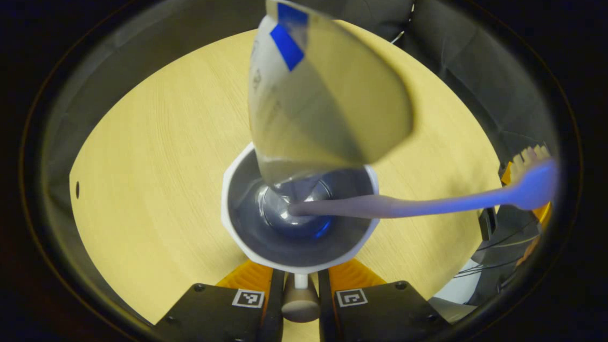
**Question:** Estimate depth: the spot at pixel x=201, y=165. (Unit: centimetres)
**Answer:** 25.4 centimetres

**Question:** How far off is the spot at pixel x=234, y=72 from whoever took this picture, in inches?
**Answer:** 12.1 inches

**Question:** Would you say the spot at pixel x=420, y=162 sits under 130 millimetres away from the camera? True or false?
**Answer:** false

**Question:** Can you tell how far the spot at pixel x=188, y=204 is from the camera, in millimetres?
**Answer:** 235 millimetres

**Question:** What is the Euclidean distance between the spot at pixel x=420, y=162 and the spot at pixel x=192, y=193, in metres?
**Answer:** 0.418 metres

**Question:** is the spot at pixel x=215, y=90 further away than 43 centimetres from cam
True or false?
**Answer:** false

